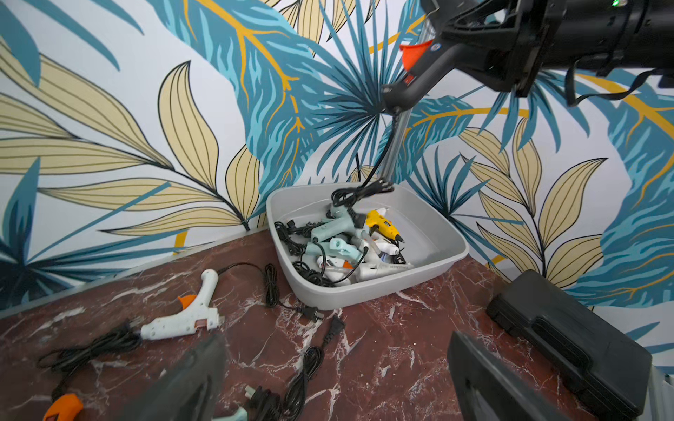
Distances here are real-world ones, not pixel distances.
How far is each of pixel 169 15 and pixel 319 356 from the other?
53.5 centimetres

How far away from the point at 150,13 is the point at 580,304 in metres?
0.955

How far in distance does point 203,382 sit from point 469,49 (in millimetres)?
342

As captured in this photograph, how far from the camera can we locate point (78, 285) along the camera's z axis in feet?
1.383

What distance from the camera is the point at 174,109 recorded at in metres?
0.398

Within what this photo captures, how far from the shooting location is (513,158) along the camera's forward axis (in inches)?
24.20

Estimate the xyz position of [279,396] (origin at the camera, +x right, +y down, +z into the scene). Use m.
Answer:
(-0.081, 0.248, 0.333)

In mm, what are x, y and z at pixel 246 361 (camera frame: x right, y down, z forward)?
(-141, 223, 369)

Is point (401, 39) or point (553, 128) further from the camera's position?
point (401, 39)

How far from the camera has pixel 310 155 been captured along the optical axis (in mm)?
645

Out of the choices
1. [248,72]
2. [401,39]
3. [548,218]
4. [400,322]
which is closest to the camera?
[248,72]

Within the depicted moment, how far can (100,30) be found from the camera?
0.305 meters

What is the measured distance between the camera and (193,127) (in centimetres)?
42.8

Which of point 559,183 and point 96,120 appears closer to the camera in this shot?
point 96,120

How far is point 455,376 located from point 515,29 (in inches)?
10.91

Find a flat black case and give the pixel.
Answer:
[569,335]

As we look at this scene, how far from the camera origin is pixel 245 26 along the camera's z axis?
1.342ft

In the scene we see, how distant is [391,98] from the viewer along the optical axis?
0.287 m
